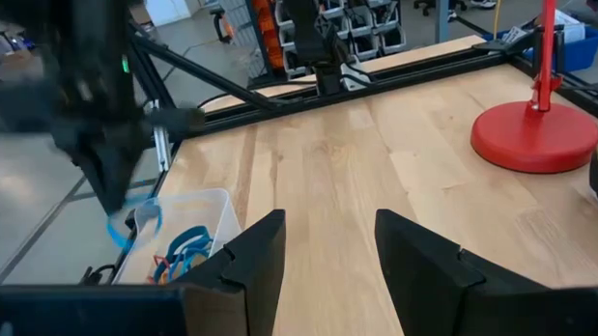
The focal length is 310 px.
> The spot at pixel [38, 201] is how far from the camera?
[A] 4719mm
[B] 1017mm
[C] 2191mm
C
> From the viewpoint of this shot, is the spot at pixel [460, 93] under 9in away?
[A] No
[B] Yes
A
